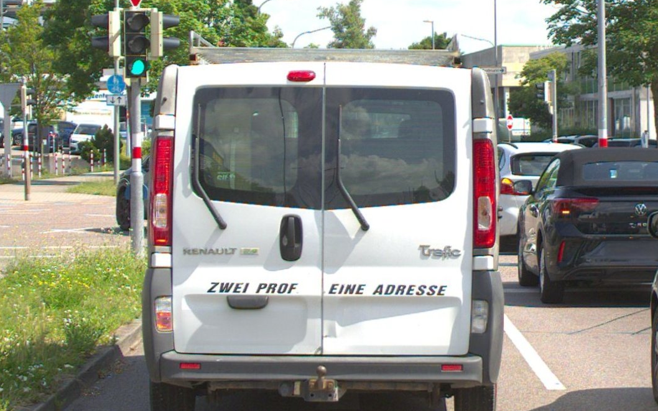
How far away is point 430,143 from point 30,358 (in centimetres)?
269

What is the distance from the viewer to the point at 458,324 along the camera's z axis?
10.6 m

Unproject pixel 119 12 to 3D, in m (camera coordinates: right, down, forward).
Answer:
(-6.55, -6.00, 66.87)

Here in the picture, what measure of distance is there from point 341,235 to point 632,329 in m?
7.82

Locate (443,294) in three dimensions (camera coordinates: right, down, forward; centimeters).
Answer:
(56, 44, 1054)

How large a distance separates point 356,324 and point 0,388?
2.24 meters

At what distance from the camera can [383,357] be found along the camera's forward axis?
1052 cm

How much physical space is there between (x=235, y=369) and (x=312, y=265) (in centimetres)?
64

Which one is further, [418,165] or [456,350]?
[418,165]

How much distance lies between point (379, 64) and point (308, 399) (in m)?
2.15

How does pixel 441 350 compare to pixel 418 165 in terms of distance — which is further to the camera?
pixel 418 165

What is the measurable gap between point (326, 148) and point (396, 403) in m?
1.61

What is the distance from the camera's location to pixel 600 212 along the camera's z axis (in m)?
19.9

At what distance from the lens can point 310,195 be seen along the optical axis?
10576 mm

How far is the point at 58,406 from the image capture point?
11.6 metres

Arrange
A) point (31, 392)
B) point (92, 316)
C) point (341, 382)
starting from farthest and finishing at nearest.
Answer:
point (92, 316), point (31, 392), point (341, 382)

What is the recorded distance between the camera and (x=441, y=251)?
34.6ft

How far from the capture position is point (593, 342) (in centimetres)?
1695

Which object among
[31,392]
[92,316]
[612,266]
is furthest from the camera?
[612,266]

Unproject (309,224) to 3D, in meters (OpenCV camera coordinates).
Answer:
(-0.10, 0.09, 10.51)

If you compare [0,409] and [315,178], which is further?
[315,178]

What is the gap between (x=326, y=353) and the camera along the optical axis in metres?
10.6

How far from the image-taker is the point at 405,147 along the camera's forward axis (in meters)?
12.7
